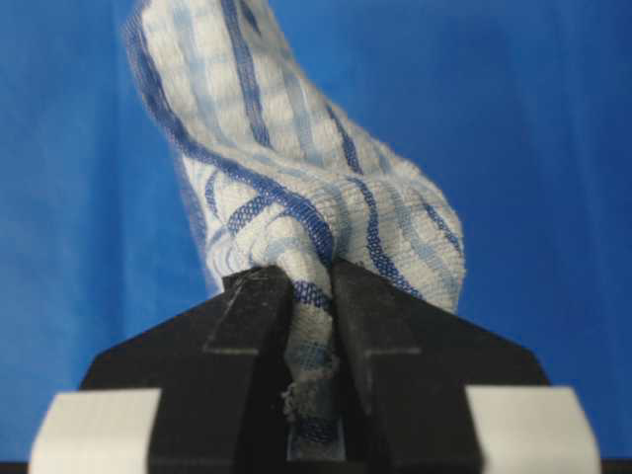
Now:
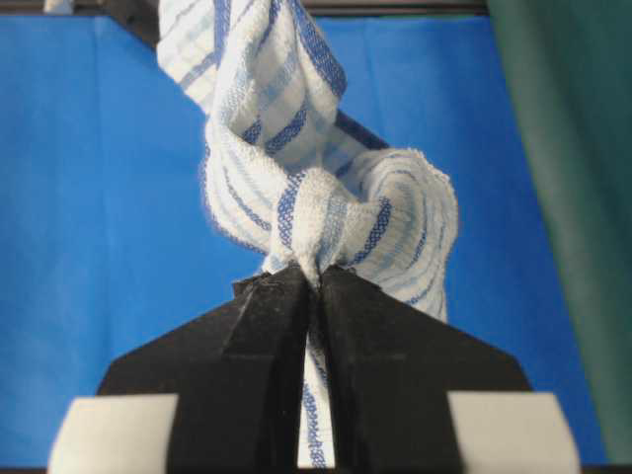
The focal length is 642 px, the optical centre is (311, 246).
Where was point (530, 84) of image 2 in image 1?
out of view
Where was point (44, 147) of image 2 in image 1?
out of view
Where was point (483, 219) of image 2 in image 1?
out of view
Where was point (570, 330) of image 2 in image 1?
out of view
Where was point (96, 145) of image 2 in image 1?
out of view
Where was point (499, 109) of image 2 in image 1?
out of view
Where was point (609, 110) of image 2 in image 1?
out of view
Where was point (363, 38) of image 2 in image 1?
out of view
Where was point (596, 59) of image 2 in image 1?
out of view
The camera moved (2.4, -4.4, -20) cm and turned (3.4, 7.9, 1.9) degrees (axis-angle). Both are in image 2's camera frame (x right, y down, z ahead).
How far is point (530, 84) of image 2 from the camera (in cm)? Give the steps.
In image 1: out of view, so can't triangulate
Depth by eye ≈ 55.1 cm
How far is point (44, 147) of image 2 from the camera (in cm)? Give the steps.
In image 1: out of view, so can't triangulate
Depth by eye ≈ 47.8 cm
